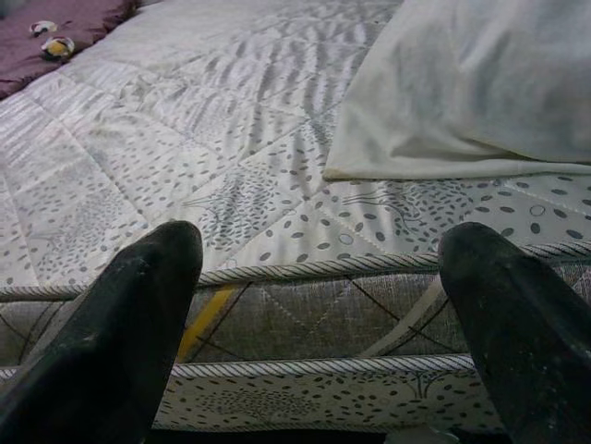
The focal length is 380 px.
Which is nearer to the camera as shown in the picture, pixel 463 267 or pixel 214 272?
pixel 463 267

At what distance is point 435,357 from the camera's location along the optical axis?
25.0 centimetres

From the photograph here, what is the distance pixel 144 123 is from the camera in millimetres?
517

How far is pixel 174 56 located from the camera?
2.448ft

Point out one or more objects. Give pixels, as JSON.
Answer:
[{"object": "maroon cloth", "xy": [85, 18]}]

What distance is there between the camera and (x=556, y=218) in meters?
0.237

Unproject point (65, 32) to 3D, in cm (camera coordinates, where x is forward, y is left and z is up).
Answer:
(108.1, 66.3, 54.1)

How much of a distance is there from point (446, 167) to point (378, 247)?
93mm

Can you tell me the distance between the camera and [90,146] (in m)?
0.505

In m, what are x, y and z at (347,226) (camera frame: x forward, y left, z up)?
(0.273, -0.037, -0.003)

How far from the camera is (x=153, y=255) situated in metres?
0.075

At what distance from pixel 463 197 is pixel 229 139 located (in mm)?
255

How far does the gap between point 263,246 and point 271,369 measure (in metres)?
0.089

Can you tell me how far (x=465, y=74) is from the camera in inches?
10.26

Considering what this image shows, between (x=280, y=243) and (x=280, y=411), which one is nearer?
(x=280, y=243)

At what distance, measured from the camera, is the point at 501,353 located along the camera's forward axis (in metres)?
0.072

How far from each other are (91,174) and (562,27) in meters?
0.454

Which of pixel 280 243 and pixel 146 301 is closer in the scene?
pixel 146 301
